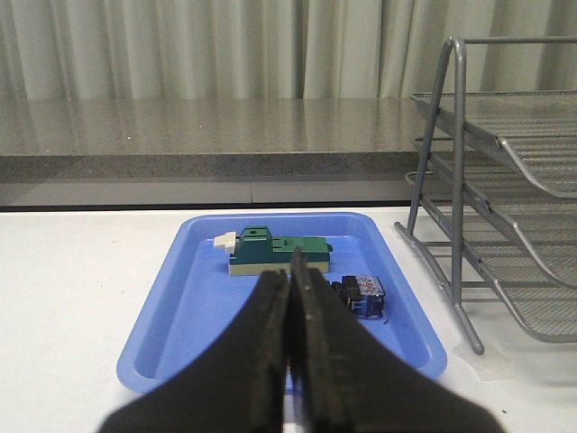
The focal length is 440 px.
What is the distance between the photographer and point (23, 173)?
2.313 ft

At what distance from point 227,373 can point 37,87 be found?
4.579 feet

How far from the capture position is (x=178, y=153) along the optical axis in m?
0.705

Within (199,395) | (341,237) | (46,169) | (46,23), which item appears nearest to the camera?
(199,395)

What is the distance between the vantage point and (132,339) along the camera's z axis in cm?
37.9

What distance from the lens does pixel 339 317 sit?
0.090m

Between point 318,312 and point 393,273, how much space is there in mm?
405

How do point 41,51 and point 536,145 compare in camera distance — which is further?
point 41,51

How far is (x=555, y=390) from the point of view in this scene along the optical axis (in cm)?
36.3

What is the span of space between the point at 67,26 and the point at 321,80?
71.3cm

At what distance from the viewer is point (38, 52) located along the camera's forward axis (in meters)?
1.217

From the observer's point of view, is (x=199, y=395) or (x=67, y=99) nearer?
(x=199, y=395)

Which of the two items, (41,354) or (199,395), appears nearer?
(199,395)

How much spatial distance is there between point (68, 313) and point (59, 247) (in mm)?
172

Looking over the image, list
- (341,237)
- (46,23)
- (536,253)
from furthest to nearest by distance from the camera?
1. (46,23)
2. (341,237)
3. (536,253)

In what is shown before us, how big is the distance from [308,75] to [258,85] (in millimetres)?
155

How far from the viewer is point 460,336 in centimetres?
42.7

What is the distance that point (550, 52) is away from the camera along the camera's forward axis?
1.319 m

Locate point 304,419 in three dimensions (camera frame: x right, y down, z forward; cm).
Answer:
(0.3, 4.3, 8.6)

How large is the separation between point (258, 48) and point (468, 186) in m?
1.002

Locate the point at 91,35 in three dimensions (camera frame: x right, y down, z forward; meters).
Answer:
(-0.542, -0.441, 1.223)

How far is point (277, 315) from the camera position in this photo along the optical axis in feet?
0.310

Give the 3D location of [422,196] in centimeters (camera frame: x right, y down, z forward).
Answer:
(17.4, 0.0, 57.9)
